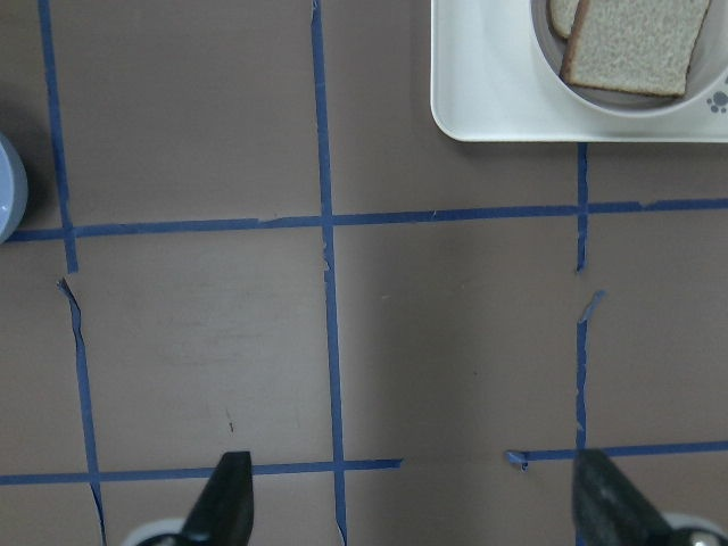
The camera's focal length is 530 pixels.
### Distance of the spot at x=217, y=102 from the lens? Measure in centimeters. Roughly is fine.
about 49 cm

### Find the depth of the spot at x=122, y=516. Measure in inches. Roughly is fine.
about 20 in

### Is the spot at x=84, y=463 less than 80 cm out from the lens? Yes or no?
yes

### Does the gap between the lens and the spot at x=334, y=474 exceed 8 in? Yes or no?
yes

